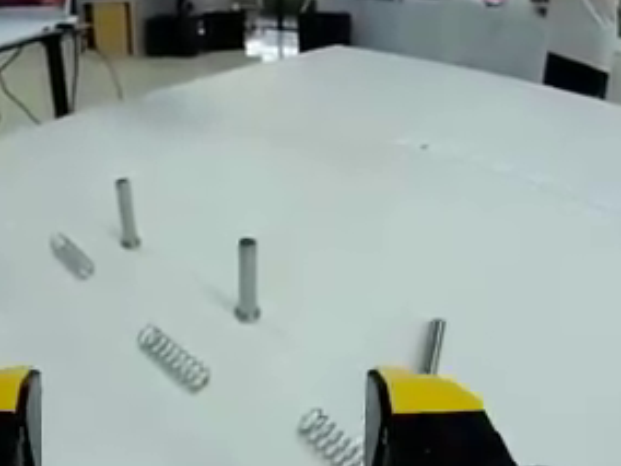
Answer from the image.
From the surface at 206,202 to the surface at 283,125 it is 25.1 centimeters.
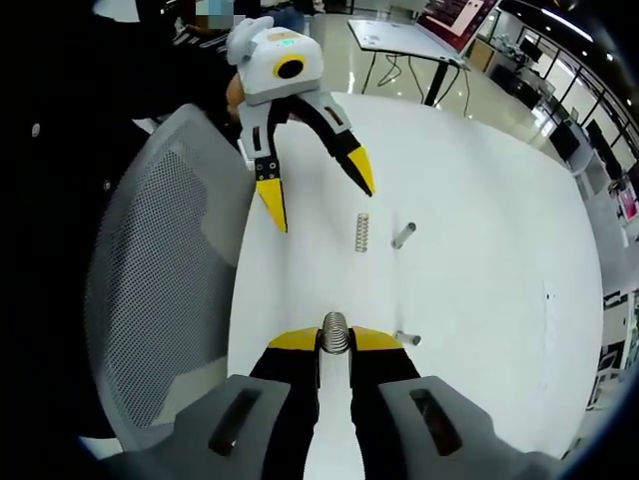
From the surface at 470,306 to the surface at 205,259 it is 38.6 centimeters.
